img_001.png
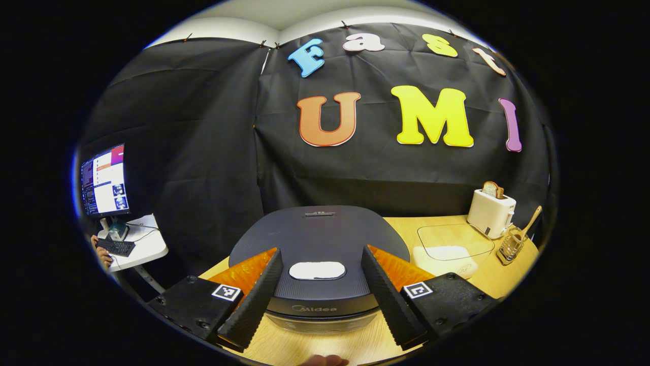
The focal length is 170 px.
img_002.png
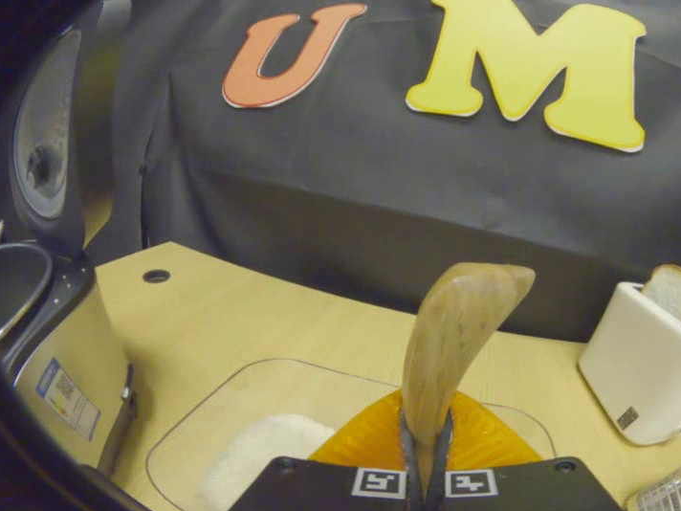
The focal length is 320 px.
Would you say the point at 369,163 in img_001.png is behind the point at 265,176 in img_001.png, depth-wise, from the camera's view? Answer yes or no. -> No.
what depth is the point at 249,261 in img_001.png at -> 11.4 cm.
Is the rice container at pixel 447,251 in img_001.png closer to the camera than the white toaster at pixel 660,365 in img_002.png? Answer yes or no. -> No.
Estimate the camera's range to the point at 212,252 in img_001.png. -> 67.6 cm.
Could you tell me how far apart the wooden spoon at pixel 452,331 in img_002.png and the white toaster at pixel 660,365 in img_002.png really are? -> 28.8 cm.
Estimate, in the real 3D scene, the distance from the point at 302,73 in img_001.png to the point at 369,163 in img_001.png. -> 67.1 cm.
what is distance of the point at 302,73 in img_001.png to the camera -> 67.8 cm.
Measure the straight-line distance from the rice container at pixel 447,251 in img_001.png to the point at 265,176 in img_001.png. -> 87.9 cm.
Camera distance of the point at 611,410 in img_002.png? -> 21.2 cm.
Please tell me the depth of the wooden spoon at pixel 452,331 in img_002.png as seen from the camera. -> 8.6 cm.
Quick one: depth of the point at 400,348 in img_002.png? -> 39.1 cm.
